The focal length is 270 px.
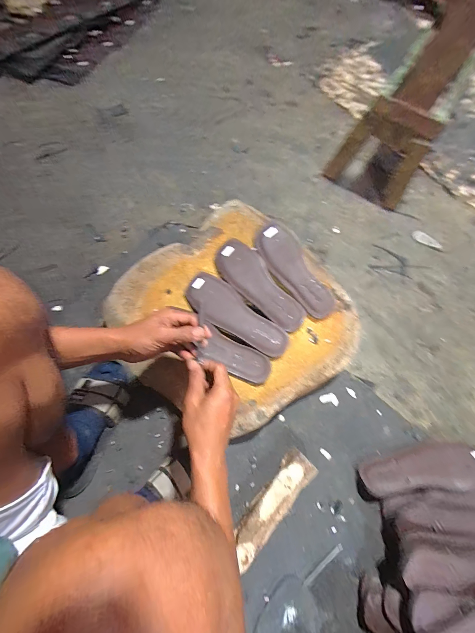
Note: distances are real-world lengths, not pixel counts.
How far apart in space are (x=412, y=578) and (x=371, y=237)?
71.8 centimetres

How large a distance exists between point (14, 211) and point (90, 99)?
1.523ft

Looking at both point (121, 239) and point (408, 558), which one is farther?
point (121, 239)

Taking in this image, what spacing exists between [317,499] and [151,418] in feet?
1.218

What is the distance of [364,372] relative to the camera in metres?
0.633

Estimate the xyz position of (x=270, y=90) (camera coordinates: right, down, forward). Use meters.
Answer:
(0.115, -0.791, 0.959)

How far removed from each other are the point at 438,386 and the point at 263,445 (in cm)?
43.1

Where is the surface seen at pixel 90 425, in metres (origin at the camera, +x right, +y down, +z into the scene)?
(-0.267, 0.198, 0.496)

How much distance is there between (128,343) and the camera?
39.0 centimetres

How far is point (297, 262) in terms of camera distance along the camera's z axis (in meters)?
0.589

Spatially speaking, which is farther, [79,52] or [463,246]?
[79,52]

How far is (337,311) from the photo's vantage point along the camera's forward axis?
1.935ft

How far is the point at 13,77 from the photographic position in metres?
0.894

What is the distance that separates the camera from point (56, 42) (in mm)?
953

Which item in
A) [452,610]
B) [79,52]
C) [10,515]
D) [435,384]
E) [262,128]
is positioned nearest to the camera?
[10,515]

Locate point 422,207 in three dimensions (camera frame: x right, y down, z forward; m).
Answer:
(0.540, -0.320, 0.802)

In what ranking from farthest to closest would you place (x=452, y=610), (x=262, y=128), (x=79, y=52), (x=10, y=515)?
1. (x=79, y=52)
2. (x=262, y=128)
3. (x=452, y=610)
4. (x=10, y=515)

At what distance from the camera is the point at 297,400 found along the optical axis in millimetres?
610

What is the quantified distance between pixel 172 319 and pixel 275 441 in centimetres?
34.6

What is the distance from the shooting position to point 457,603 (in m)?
0.421

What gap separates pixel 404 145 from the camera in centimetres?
67.2

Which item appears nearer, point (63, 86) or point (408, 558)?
point (408, 558)

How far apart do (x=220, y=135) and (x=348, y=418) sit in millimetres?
930
